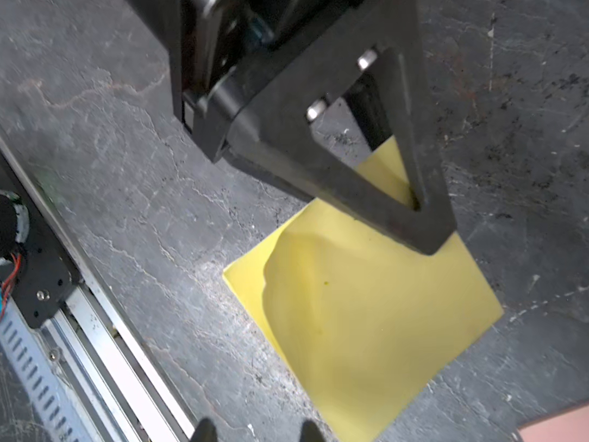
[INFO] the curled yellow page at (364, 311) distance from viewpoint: 13 cm
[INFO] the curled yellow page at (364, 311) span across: 8 cm
